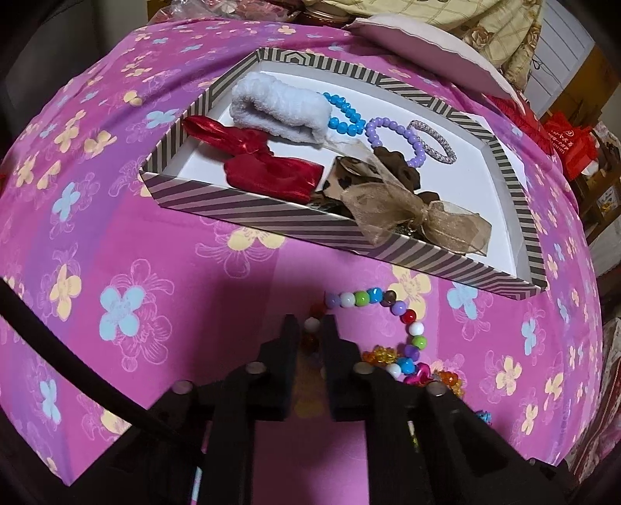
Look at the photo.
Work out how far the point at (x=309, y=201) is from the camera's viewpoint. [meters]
0.123 meters
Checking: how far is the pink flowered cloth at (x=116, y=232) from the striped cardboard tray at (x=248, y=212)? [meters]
0.104 meters
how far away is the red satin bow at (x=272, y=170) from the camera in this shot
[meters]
0.123 meters
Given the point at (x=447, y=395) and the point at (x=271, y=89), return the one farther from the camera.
the point at (x=271, y=89)
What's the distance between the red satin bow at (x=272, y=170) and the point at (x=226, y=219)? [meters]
0.044 meters
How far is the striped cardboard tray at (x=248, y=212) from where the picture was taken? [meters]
0.127 meters
